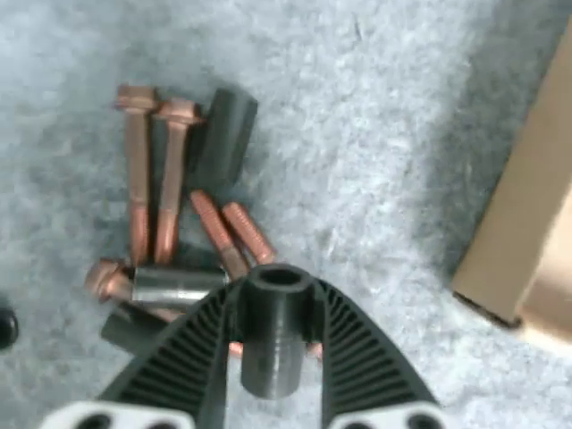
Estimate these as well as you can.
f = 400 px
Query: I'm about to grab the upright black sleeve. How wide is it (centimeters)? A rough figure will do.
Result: ~2 centimetres
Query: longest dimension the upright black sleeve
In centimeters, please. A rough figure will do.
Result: ~4 centimetres
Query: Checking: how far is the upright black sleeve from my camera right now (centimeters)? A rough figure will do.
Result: ~12 centimetres
